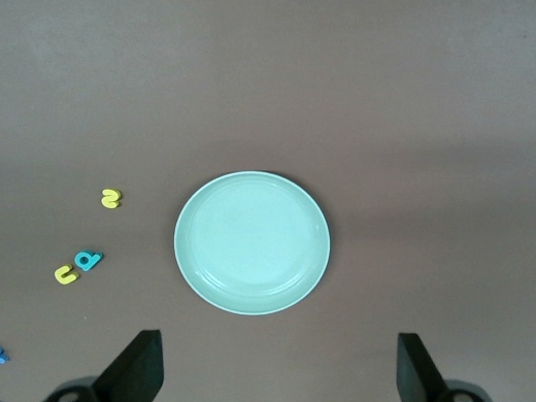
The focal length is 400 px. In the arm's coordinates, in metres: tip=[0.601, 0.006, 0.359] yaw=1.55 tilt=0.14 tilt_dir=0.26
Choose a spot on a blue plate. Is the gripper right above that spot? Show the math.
Blue plate: at (250, 233)
Where the gripper would land: (287, 174)
Error right in the image ≈ -0.049 m
Error up in the image ≈ -0.077 m
Image right, in the arm's axes = (cos(yaw), sin(yaw)) = (cos(1.55), sin(1.55)) = (0.021, 1.000)
Image up, in the arm's axes = (-sin(yaw), cos(yaw)) = (-1.000, 0.021)
Move = error right × image right + error up × image up = -0.049 × (0.021, 1.000) + (-0.077) × (-1.000, 0.021) = (0.076, -0.051) m
Goal = tip + move = (0.601, 0.006) + (0.076, -0.051) = (0.677, -0.045) m
Length of the move = √(0.076² + (-0.051)²) = 0.092 m
Lined up (within 0.02 m)? 0.092 ≥ 0.02, so no
